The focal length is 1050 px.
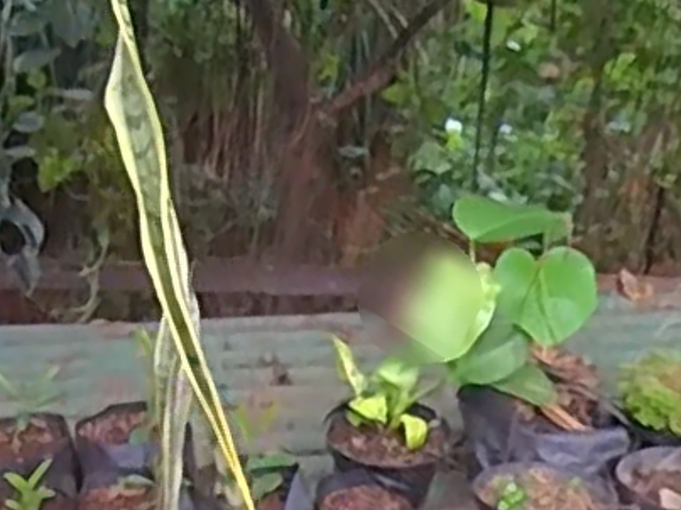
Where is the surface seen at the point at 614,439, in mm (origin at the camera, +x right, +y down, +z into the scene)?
(356, 245, 1407)

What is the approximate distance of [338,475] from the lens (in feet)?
4.42

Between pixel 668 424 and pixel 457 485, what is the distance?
0.30 meters

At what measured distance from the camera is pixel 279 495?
127.3cm

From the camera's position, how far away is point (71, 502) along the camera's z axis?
3.895 ft

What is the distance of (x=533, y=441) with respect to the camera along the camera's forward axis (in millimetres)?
1410

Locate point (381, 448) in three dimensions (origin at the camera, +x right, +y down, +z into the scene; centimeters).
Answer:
(5.3, 25.7, 138.8)

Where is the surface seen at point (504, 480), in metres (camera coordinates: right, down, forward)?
(0.195, 0.271, 1.267)

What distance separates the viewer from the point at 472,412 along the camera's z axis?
4.787ft

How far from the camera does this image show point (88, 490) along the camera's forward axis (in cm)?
123.9

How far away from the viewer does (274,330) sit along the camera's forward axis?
1.96 meters

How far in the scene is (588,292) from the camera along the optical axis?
1.39 meters

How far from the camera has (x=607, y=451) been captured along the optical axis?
139.4 cm

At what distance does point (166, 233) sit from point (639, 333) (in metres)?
1.64
